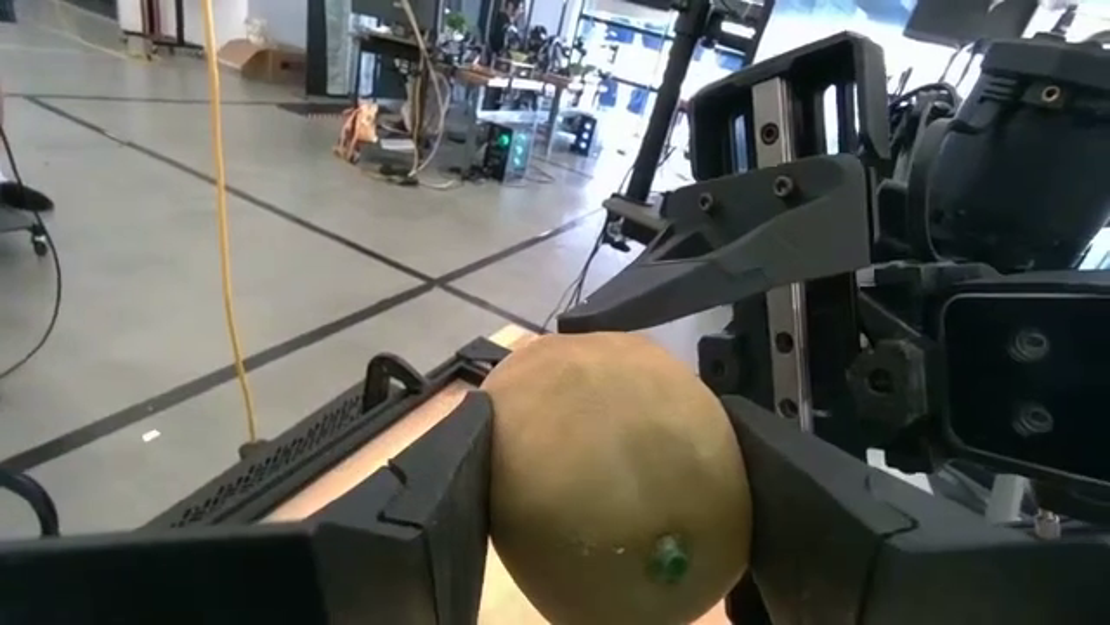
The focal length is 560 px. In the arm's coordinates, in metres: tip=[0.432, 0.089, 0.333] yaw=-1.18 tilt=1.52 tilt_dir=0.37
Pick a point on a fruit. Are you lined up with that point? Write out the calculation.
Fruit: pixel (618, 480)
Spot straight below the gripper: (611, 416)
Error right in the image ≈ -0.003 m
Error up in the image ≈ -0.026 m
Image right, in the arm's axes = (cos(yaw), sin(yaw)) = (cos(-1.18), sin(-1.18)) = (0.381, -0.925)
Image up, in the arm's axes = (-sin(yaw), cos(yaw)) = (0.925, 0.381)
Move = error right · image right + error up · image up = -0.003 · (0.381, -0.925) + (-0.026) · (0.925, 0.381) = (-0.025, -0.007) m
New position = tip + move = (0.432, 0.089) + (-0.025, -0.007) = (0.407, 0.082) m
Length of the move = √((-0.025)² + (-0.007)²) = 0.026 m
Lined up (within 0.02 m)? 0.026 ≥ 0.02, so no
